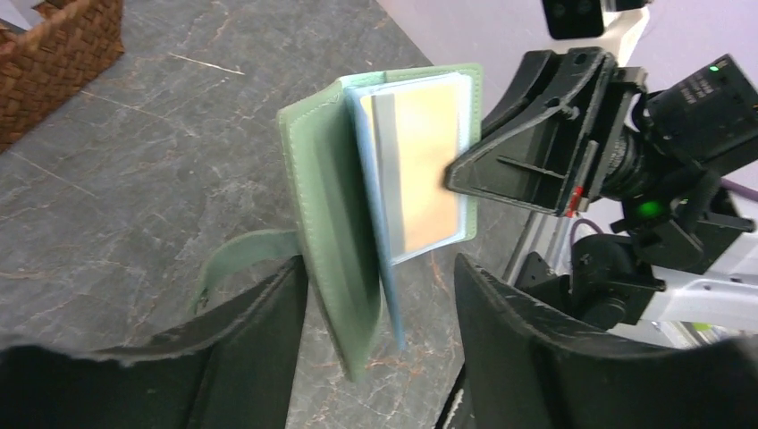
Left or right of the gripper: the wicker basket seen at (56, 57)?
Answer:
Left.
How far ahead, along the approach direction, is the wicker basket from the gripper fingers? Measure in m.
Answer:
0.152 meters.
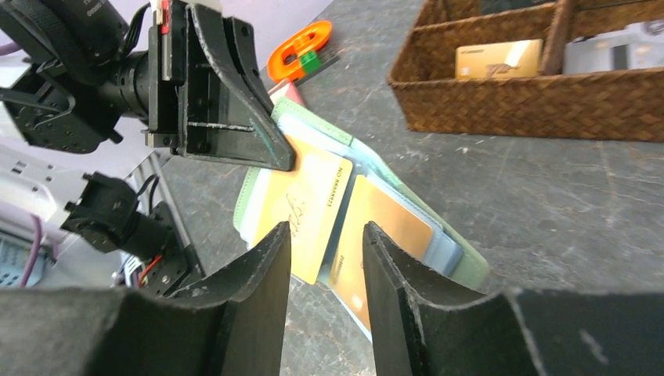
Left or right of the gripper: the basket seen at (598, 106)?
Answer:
Right.
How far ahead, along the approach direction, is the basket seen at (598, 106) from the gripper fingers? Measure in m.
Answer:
0.145 meters.
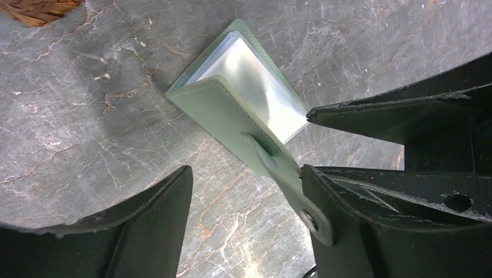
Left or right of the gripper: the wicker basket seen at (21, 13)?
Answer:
Left.
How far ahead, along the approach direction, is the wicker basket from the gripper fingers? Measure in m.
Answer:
0.048 meters.
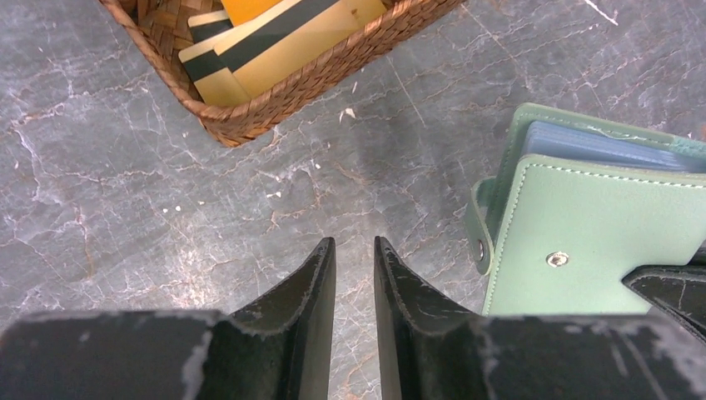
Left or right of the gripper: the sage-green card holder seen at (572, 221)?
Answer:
Right.
